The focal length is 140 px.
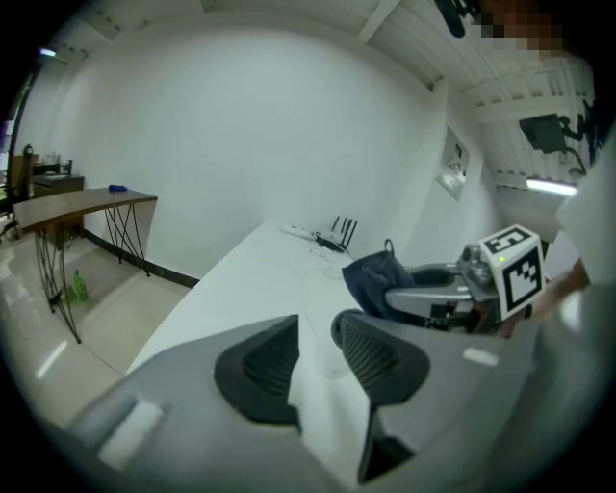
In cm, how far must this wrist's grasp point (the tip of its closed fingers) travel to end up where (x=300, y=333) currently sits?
19.3

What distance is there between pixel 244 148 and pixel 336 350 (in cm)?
108.5

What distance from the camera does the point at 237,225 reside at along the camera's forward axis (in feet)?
3.03

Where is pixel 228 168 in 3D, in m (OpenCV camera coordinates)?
(-0.546, -0.490, 0.793)

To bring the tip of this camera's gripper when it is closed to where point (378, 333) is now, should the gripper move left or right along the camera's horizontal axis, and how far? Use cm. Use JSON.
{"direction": "right", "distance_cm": 2.4}

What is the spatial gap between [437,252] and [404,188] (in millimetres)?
649

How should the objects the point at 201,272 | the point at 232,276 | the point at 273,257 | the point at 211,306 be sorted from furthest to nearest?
the point at 201,272
the point at 273,257
the point at 232,276
the point at 211,306

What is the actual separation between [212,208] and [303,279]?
84.4 centimetres

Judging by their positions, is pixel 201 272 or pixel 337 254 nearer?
pixel 337 254

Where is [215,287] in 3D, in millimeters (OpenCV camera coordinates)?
(-217, 94, 277)

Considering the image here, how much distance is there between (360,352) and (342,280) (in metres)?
0.47

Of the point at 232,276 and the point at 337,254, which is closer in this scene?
the point at 232,276

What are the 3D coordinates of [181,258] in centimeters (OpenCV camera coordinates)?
(-102.1, 10.5, 89.1)

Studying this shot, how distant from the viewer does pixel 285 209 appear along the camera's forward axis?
3.154ft

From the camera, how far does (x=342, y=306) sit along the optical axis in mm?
382

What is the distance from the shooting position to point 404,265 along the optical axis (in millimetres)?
1031

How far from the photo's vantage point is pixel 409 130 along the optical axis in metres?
0.87

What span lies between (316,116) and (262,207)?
2.340 feet

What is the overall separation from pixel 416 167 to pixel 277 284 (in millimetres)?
1351

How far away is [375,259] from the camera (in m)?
0.17

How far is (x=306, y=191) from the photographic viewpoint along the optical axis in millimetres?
946

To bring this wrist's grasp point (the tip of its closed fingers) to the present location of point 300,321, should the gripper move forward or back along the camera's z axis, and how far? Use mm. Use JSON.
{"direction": "forward", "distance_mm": 179}

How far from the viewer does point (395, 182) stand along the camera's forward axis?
1.01m

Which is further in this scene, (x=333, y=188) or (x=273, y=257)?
(x=333, y=188)

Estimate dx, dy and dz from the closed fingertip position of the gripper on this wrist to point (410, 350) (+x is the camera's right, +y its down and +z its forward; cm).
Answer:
(2.9, -1.3, -6.7)

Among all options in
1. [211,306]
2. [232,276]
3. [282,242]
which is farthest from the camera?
[282,242]

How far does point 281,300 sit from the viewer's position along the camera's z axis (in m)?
0.33
